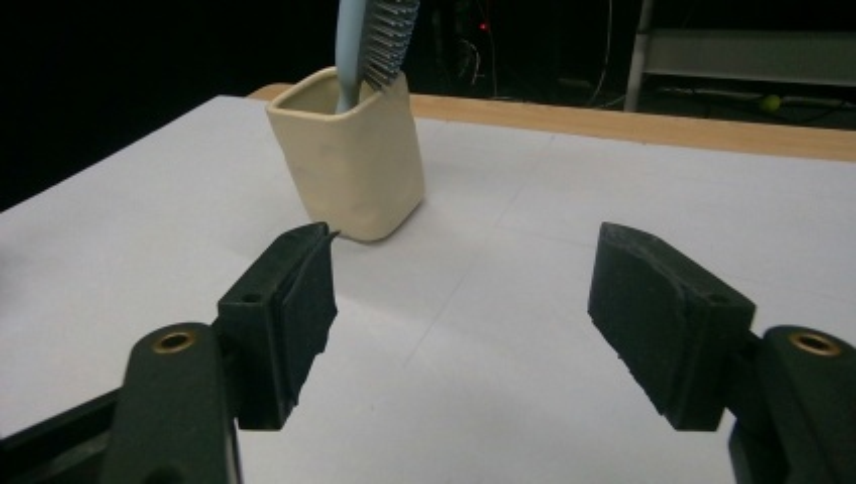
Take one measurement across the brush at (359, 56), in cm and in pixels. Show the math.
Actual size ≈ 4.1 cm
Opposite edges: (336, 56), (402, 56)
Size in the image = 402 - 336 = 66 px
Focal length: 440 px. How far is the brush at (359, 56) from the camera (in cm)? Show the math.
Depth = focal length * actual size / size in the image = 440 * 4.1 / 66 = 27.3 cm
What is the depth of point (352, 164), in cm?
28.8
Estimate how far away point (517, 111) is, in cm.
51.4
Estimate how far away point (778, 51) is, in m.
1.318
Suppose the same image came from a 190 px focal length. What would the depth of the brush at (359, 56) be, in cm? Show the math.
Depth = focal length * actual size / size in the image = 190 * 4.1 / 66 = 11.8 cm
